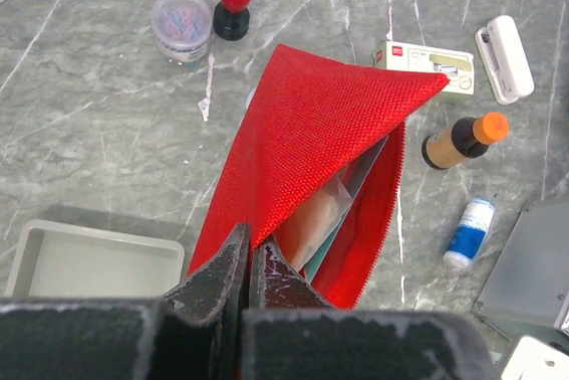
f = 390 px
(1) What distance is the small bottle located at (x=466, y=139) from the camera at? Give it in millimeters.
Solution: 404
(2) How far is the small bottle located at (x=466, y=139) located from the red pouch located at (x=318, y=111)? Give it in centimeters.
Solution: 30.9
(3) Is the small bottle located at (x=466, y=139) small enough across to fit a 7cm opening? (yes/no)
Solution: Yes
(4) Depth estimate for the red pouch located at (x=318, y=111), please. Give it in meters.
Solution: 0.155
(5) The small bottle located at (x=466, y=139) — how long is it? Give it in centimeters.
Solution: 10.1
